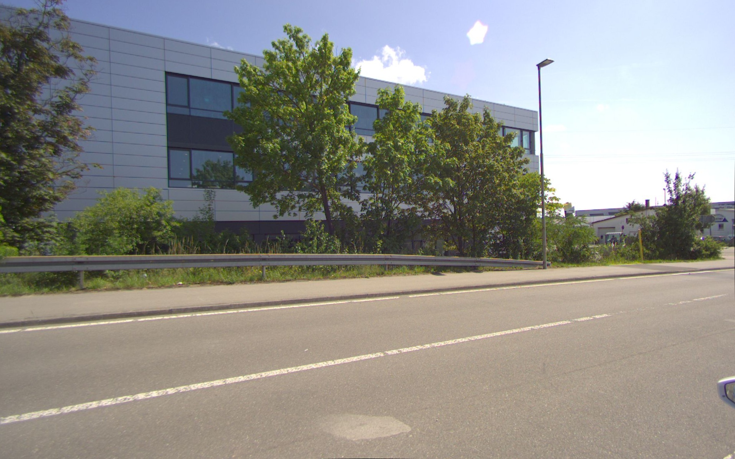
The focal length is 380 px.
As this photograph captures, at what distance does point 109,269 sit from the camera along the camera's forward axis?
9.40 m

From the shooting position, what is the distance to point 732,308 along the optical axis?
7822 millimetres

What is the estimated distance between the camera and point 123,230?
10033mm

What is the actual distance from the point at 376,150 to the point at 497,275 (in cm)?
677

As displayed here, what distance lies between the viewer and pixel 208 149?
23.7m

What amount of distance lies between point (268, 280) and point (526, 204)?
1260 centimetres

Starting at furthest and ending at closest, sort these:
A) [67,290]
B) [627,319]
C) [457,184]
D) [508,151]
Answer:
[508,151] > [457,184] > [67,290] > [627,319]

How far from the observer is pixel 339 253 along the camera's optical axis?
11.4 m

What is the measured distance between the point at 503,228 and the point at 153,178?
19.8m

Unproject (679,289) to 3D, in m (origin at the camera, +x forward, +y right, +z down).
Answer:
(10.38, 8.52, 1.51)

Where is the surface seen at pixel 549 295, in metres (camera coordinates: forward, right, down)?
(8.96, 4.26, 1.45)

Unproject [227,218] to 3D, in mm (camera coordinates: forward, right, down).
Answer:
(24160, -9113, -853)

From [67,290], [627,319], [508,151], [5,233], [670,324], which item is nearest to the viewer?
[670,324]

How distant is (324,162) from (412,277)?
5610mm

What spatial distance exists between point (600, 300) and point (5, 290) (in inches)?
495

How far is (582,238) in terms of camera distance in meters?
18.9

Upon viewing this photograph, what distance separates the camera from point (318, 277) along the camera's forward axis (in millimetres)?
10785

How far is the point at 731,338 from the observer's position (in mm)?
5492

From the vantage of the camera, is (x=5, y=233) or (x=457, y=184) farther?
(x=457, y=184)

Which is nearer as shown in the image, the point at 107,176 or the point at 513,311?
the point at 513,311

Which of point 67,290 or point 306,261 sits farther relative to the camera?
point 306,261

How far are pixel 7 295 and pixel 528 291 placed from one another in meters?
11.5

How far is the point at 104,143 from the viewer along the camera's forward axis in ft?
68.7
